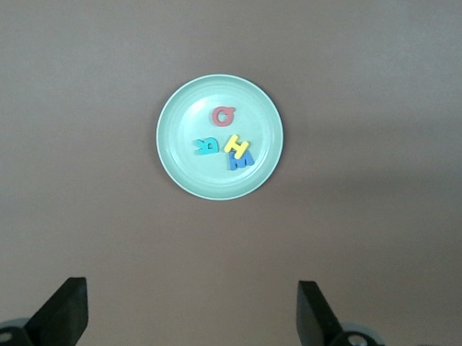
- For a two-finger grasp, how wide is the green plate located at <199, 122> (inches)? Round it.
= 8
- How far from the camera would you say the green plate located at <199, 122> is (inches)? Round it.
= 23
